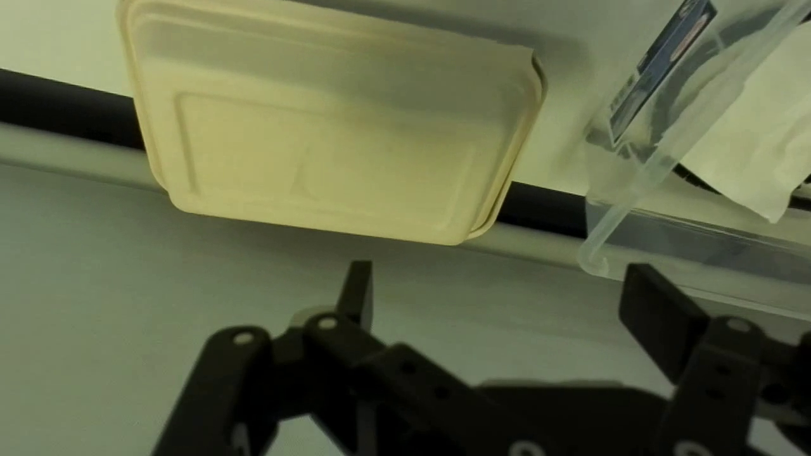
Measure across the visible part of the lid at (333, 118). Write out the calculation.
Physical span ≈ 21.9 cm
Endpoints: (135, 93), (522, 143)
Span in the image = √((522 − 135)² + (143 − 93)²) = 390 px
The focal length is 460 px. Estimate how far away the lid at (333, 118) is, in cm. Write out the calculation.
Depth = focal length × physical span ÷ span in the image = 460 × 21.9 ÷ 390 = 25.8 cm
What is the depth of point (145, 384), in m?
0.295
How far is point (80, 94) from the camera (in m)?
0.336
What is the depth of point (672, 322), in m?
0.130
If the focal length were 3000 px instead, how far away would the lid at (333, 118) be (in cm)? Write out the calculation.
Depth = focal length × physical span ÷ span in the image = 3000 × 21.9 ÷ 390 = 168.5 cm
